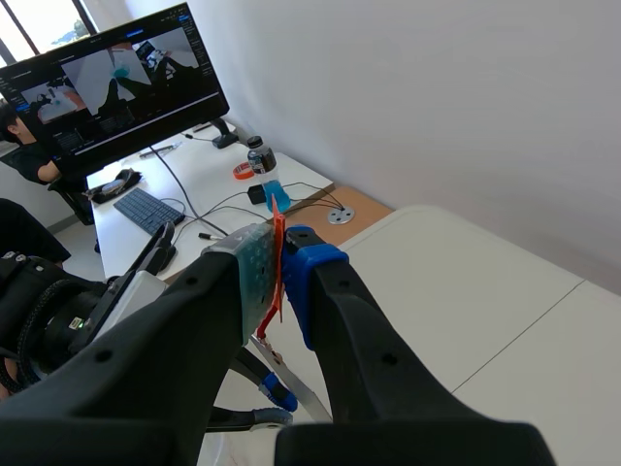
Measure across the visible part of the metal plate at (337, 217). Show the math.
Real size ~ 7.1 cm
Opposite edges: (328, 215), (354, 215)
Apparent size = 354 - 328 = 26 px
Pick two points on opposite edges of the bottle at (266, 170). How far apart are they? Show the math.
Real size ~ 22.3 cm
Opposite edges: (252, 136), (282, 210)
Apparent size = sqrt((282 - 252)**2 + (210 - 136)**2) = 80 px
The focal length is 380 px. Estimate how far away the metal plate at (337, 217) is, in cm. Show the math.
Depth = focal length * real size / apparent size = 380 * 7.1 / 26 = 103.8 cm
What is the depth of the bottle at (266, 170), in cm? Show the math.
Depth = focal length * real size / apparent size = 380 * 22.3 / 80 = 105.9 cm
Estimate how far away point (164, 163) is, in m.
1.58
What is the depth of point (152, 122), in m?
1.29
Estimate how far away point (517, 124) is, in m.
0.56
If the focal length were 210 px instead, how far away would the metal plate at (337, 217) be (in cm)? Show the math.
Depth = focal length * real size / apparent size = 210 * 7.1 / 26 = 57.3 cm
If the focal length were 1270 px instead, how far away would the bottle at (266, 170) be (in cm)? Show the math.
Depth = focal length * real size / apparent size = 1270 * 22.3 / 80 = 354.0 cm
